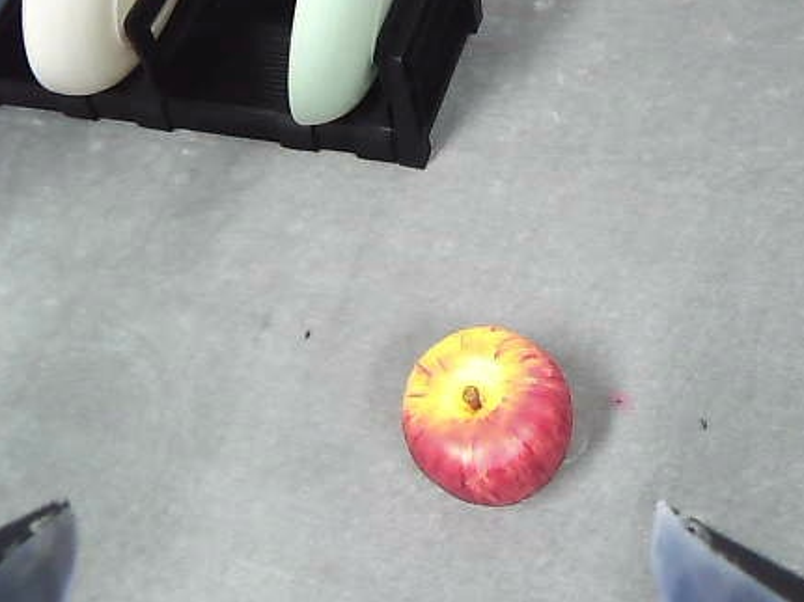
the red apple seen at (491,416), width
Measure in centimeters. Reply in plain English.
A grasp on the red apple seen at (491,416) requires a jaw opening of about 6.9 cm.

Which is nearer to the camera, would you say: the grey table seen at (239,420) or the red apple seen at (491,416)? Reply in plain English.
Comparing the grey table seen at (239,420) with the red apple seen at (491,416), the nearer to the camera is the red apple.

